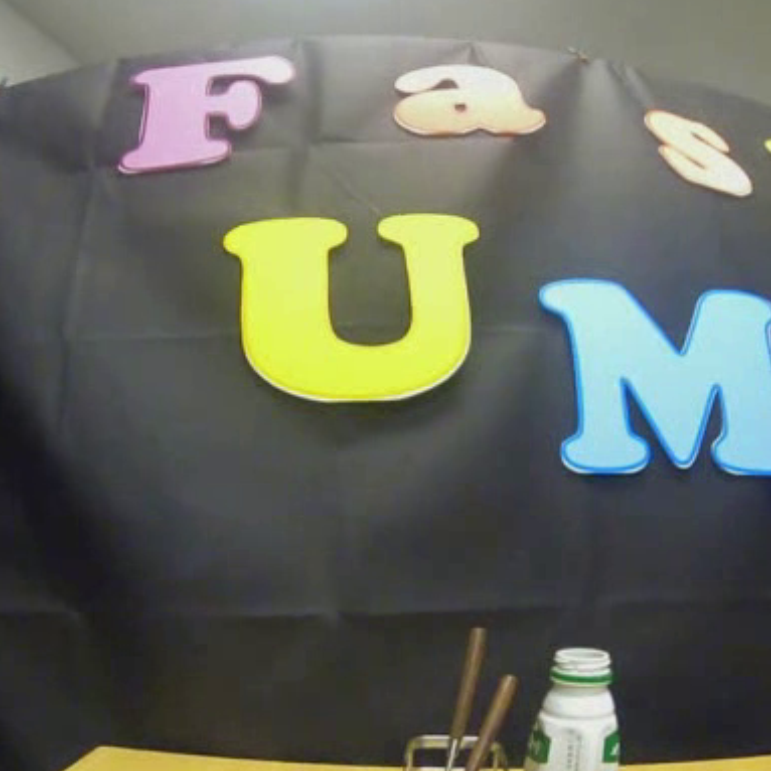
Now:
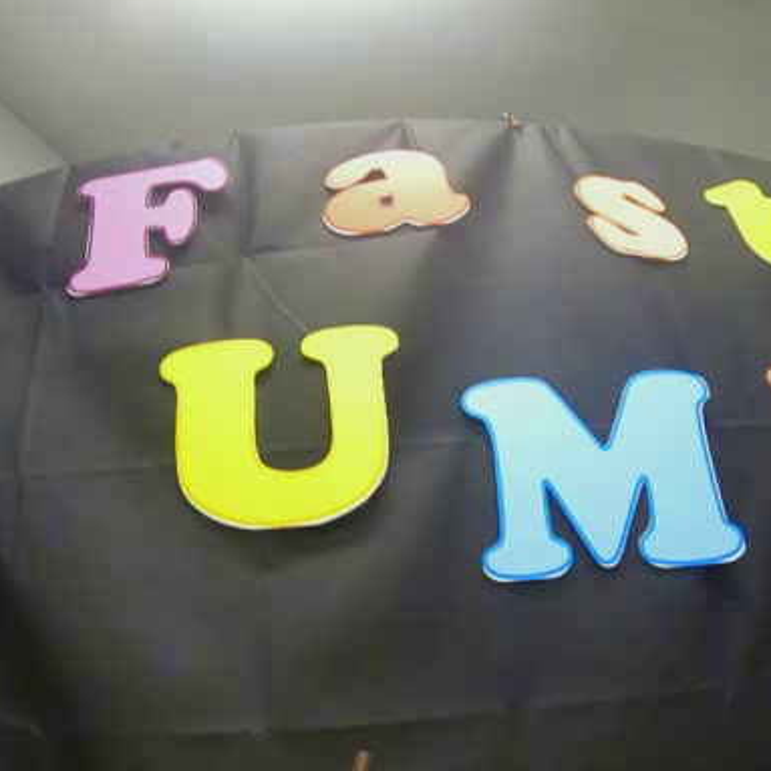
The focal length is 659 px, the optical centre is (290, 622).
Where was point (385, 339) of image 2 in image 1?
[465, 228]
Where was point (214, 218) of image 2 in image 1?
[279, 109]
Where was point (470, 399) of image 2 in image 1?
[548, 294]
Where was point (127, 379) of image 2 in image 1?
[186, 251]
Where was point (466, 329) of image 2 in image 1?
[541, 231]
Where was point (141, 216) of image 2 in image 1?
[201, 103]
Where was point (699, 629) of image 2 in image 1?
[764, 538]
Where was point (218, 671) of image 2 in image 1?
[284, 553]
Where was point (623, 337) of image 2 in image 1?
[693, 257]
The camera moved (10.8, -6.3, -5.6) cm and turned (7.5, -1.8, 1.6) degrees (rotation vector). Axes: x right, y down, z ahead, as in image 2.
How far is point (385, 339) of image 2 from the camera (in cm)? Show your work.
Same point in image 1: (465, 228)
Lens distortion: too large to triangulate
Depth ≈ 83.8 cm
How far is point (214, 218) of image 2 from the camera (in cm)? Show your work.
Same point in image 1: (279, 109)
Lens distortion: too large to triangulate
Depth ≈ 89.4 cm
